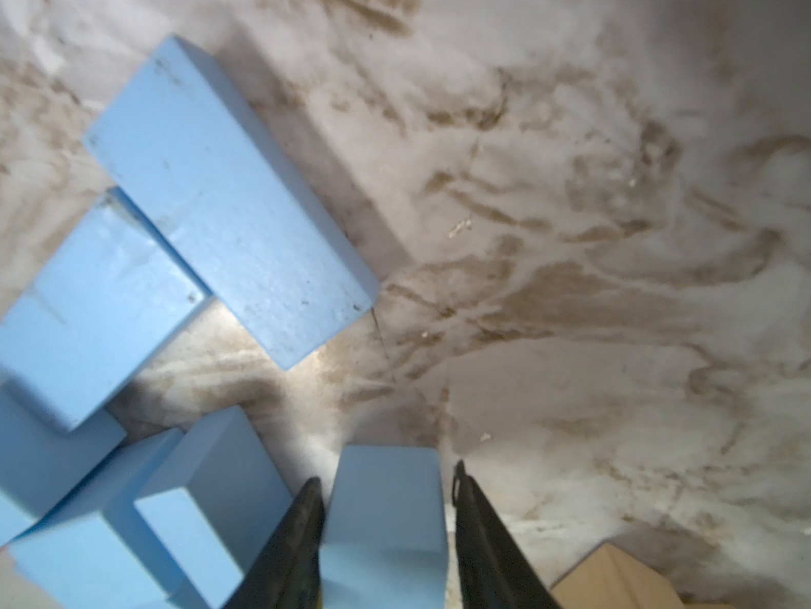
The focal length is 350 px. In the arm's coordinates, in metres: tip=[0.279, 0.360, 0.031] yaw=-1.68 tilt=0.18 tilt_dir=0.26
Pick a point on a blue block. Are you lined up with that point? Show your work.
Blue block: at (180, 141)
Where the gripper would land: (393, 496)
Error right in the picture ≈ -0.041 m
Error up in the picture ≈ 0.084 m
Picture right, in the arm's axes = (cos(yaw), sin(yaw)) = (cos(-1.68), sin(-1.68)) = (-0.109, -0.994)
Picture up, in the arm's axes = (-sin(yaw), cos(yaw)) = (0.994, -0.109)
Move = error right * picture right + error up * picture up = -0.041 * (-0.109, -0.994) + 0.084 * (0.994, -0.109) = (0.088, 0.032) m
New position = tip + move = (0.279, 0.360) + (0.088, 0.032) = (0.367, 0.392) m
Distance to move = sqrt(0.088^2 + 0.032^2) = 0.094 m
Lined up (within 0.02 m)? 0.094 >= 0.02, so no
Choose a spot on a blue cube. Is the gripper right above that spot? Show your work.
Blue cube: at (215, 500)
Where the gripper would land: (393, 496)
Error right in the picture ≈ -0.042 m
Error up in the picture ≈ 0.008 m
Picture right, in the arm's axes = (cos(yaw), sin(yaw)) = (cos(-1.68), sin(-1.68)) = (-0.109, -0.994)
Picture up, in the arm's axes = (-sin(yaw), cos(yaw)) = (0.994, -0.109)
Move = error right * picture right + error up * picture up = -0.042 * (-0.109, -0.994) + 0.008 * (0.994, -0.109) = (0.013, 0.041) m
New position = tip + move = (0.279, 0.360) + (0.013, 0.041) = (0.292, 0.401) m
Distance to move = sqrt(0.013^2 + 0.041^2) = 0.043 m
Lined up (within 0.02 m)? 0.043 >= 0.02, so no
